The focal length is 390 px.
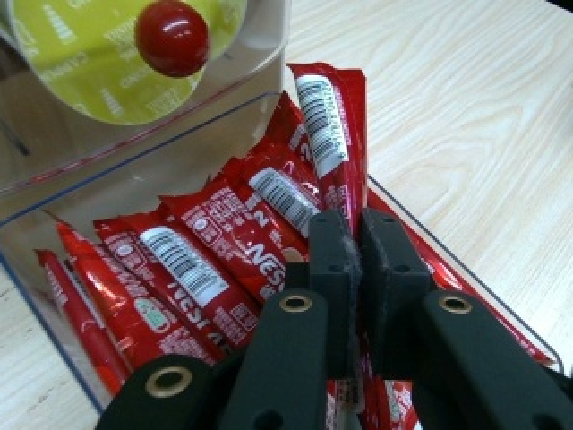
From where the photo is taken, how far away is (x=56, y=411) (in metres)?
0.172

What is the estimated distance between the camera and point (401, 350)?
77 millimetres

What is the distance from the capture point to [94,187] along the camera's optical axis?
0.141m

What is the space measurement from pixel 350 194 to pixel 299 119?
7.4cm

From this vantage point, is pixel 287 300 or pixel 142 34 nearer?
pixel 287 300

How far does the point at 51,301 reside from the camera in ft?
0.465

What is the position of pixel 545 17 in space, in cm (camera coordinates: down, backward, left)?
(-21.9, -40.5, -28.6)

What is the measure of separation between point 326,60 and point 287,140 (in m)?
0.190

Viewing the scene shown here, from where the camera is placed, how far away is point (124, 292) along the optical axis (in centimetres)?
12.4

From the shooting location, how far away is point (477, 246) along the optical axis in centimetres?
22.8

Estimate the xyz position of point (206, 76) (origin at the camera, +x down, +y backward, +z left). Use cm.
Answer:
(-4.7, -13.4, 2.7)

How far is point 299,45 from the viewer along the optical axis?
1.119 ft

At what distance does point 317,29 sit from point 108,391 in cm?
33.7

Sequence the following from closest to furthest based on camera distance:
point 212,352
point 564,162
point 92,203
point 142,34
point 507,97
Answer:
1. point 142,34
2. point 212,352
3. point 92,203
4. point 564,162
5. point 507,97

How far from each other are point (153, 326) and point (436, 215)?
0.184 m

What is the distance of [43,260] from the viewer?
14.4cm

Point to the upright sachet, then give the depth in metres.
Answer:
(332, 135), 0.111 metres
